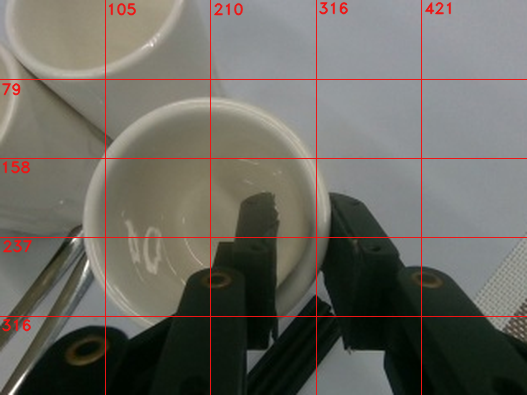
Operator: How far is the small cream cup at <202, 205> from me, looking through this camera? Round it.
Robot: 12 cm, roughly.
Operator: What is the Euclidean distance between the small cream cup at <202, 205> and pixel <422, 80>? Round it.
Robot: Best guess: 13 cm.
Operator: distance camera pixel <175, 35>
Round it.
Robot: I'd estimate 12 cm.
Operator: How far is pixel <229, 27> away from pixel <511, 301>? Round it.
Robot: About 19 cm, straight-line.
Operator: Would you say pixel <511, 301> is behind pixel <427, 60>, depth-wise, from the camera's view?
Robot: No
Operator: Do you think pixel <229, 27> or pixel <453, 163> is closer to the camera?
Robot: Pixel <453, 163> is the nearer one.
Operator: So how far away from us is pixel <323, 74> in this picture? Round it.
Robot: 18 cm.
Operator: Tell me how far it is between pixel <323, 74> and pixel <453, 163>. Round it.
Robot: About 7 cm apart.
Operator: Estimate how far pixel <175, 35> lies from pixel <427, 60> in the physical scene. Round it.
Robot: About 12 cm apart.
